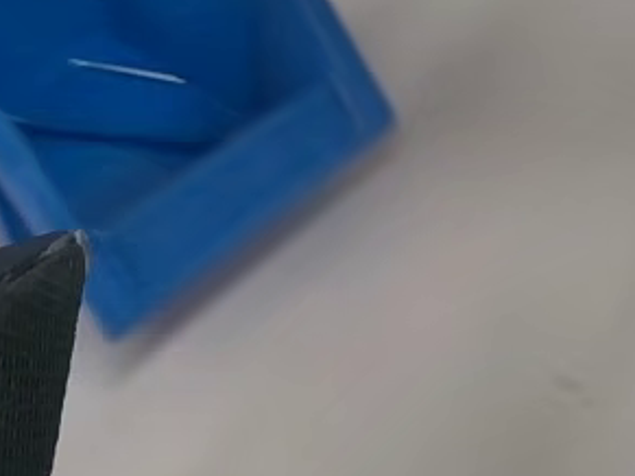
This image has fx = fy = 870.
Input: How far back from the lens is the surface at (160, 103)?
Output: 0.35 metres
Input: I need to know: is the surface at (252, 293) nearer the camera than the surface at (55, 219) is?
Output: nope
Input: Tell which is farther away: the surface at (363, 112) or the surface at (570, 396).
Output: the surface at (363, 112)
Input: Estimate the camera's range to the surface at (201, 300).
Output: 0.28 metres
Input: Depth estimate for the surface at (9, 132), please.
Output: 0.25 metres
